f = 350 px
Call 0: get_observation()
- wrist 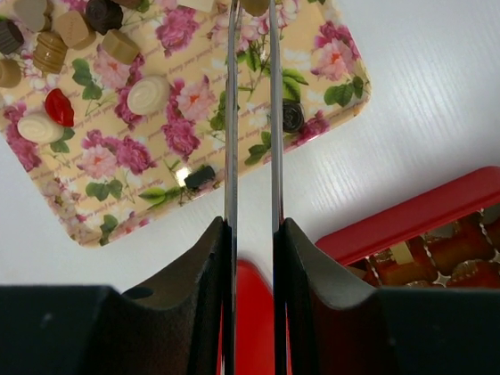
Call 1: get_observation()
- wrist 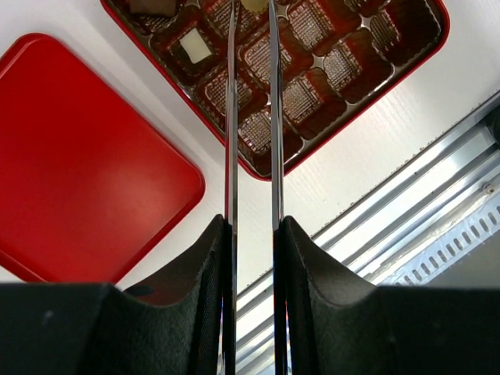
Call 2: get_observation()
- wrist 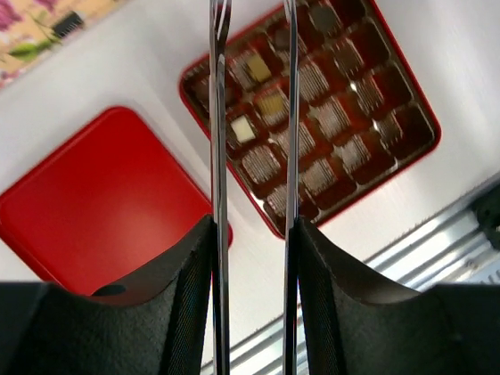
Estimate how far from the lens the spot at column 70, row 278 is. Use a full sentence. The spot at column 70, row 278 is at a depth of 37.5 cm.
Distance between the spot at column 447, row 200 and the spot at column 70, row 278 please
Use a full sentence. The distance of the spot at column 447, row 200 from the spot at column 70, row 278 is about 42.1 cm.
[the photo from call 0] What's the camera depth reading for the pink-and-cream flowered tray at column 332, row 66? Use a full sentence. From the lens, the pink-and-cream flowered tray at column 332, row 66 is about 27.3 cm away.
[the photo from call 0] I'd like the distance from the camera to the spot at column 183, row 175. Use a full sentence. The depth of the spot at column 183, row 175 is 31.1 cm.
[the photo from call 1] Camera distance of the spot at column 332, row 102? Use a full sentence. The camera sees the spot at column 332, row 102 at a depth of 27.9 cm.
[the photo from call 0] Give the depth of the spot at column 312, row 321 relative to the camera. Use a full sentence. The z-distance from the camera to the spot at column 312, row 321 is 6.5 cm.
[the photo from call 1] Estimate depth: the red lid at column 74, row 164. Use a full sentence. In camera coordinates, the red lid at column 74, row 164 has a depth of 30.4 cm.
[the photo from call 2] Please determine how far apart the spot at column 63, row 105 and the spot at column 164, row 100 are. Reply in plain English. Straight-line distance, the spot at column 63, row 105 to the spot at column 164, row 100: 9.7 cm.
